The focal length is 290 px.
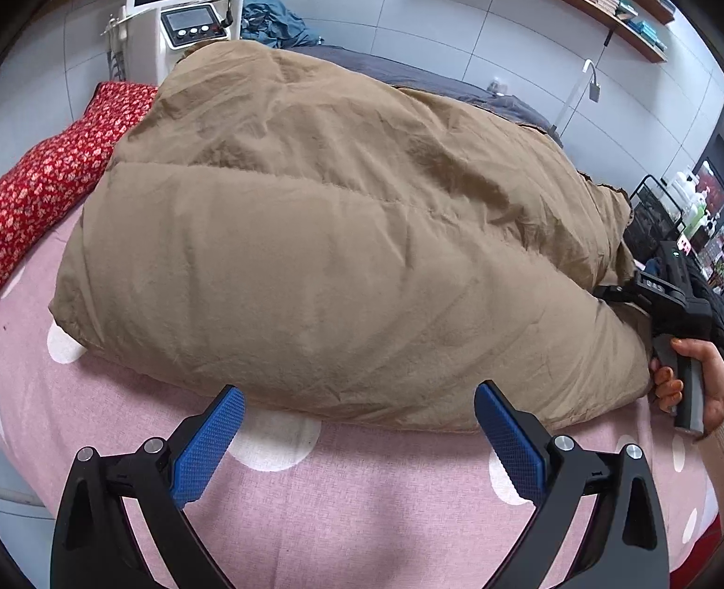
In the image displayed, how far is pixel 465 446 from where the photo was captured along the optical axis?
182mm

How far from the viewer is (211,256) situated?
0.10 meters

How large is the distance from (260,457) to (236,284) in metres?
0.12

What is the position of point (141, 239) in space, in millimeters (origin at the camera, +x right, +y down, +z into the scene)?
(-98, -26, 99)

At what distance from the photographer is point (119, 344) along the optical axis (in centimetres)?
10.7

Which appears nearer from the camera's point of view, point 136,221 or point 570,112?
point 136,221

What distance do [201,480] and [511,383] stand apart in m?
0.14

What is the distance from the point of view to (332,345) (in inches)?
4.42

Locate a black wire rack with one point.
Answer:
(650, 216)

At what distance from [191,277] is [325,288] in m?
0.06

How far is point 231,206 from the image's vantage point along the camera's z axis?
106 millimetres

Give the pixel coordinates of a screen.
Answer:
[182, 19]

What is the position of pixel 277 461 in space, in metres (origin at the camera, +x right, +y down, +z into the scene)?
(-0.054, 0.106, 0.156)

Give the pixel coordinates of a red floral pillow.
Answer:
(47, 173)

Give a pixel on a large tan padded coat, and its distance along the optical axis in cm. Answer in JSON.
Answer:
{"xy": [341, 248], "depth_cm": 11.2}

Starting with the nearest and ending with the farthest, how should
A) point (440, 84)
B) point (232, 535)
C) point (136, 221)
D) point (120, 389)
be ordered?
point (136, 221)
point (232, 535)
point (120, 389)
point (440, 84)

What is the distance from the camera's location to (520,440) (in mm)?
69

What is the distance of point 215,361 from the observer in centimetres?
11.0

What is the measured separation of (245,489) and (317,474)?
49 millimetres

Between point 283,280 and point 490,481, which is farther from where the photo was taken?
point 490,481

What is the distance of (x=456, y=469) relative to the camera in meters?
0.17

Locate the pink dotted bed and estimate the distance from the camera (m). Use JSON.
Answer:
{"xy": [360, 510], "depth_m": 0.146}
